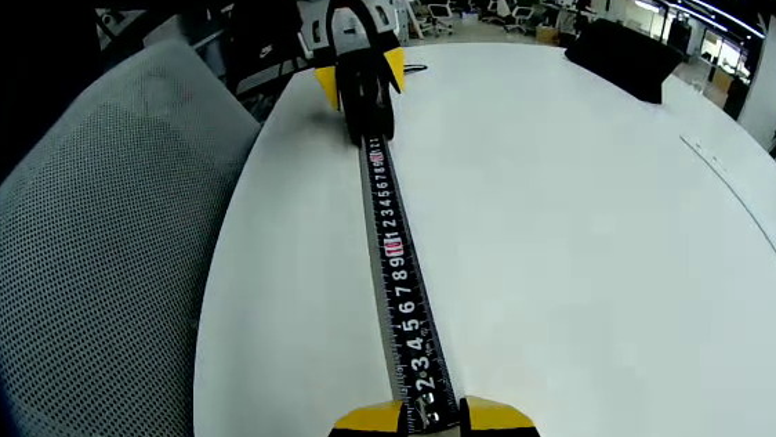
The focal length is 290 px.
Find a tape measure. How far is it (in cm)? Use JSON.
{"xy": [412, 346], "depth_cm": 13.2}
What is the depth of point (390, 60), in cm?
23.6
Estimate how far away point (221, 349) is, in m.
0.146
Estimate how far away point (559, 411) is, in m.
0.120
